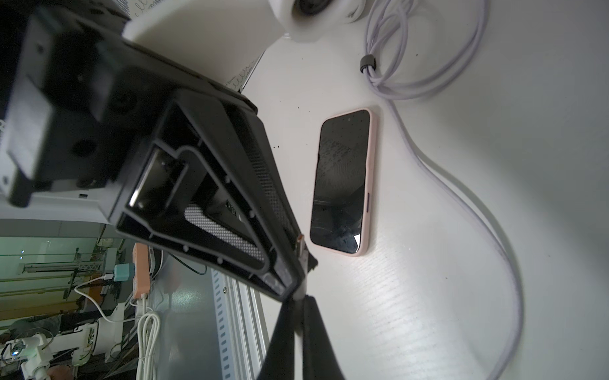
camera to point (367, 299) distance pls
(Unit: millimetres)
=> 224 mm
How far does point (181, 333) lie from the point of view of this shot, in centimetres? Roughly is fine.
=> 51 cm
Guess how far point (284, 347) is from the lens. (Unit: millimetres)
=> 68 mm
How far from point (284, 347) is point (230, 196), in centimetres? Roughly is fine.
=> 5 cm
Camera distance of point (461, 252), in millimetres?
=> 179 mm
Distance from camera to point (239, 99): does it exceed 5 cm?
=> yes
